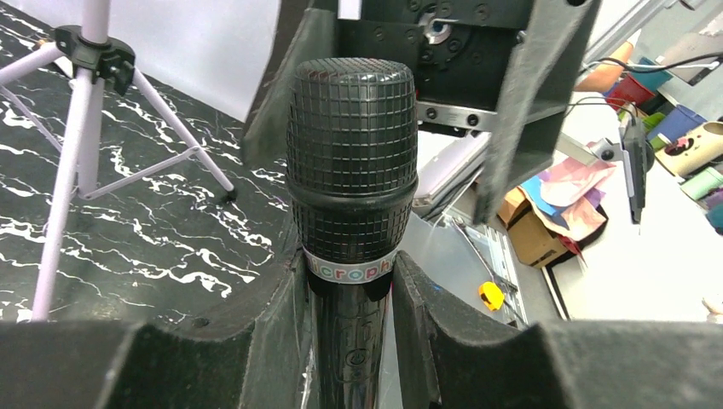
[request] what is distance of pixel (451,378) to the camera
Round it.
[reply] 6 cm
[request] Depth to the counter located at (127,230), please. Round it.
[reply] 51 cm
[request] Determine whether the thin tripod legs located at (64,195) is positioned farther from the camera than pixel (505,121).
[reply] Yes
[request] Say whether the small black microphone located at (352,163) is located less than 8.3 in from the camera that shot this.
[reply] Yes
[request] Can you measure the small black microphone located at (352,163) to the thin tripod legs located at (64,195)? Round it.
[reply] 35 cm
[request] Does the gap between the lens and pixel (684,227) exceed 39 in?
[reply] Yes
